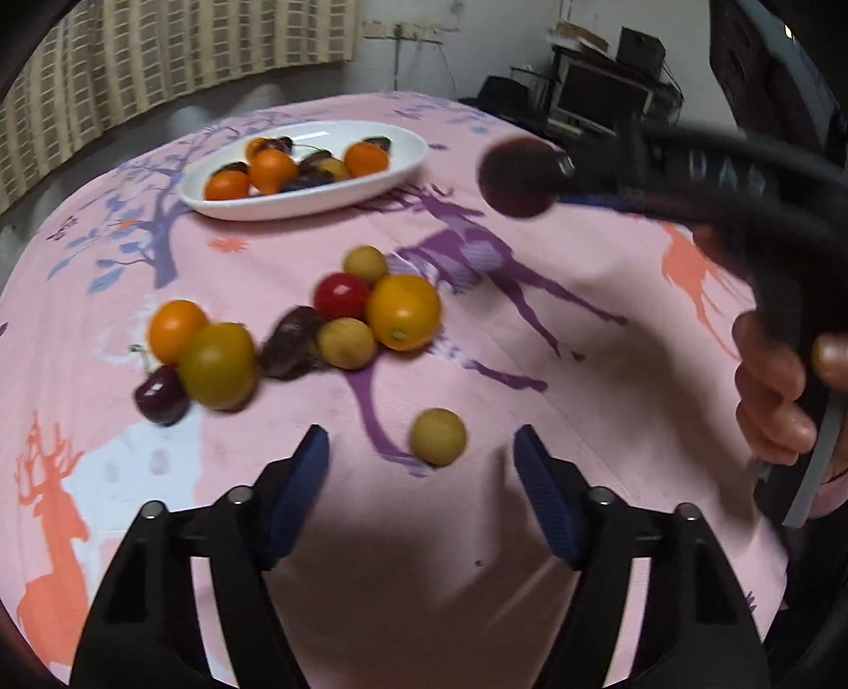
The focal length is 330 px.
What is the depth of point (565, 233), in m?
0.252
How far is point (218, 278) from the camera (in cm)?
18.6
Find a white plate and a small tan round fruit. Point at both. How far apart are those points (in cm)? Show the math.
White plate: pixel (337, 135), depth ≈ 34.2 cm
Small tan round fruit: pixel (437, 434), depth ≈ 12.1 cm
Difference across the image ≈ 32.3 cm
Depth difference = 34.2 − 12.1 = 22.1 cm
Total distance = √(difference across the image² + depth difference²) = √(32.3² + 22.1²) = 39.1 cm
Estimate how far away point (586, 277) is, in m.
0.216
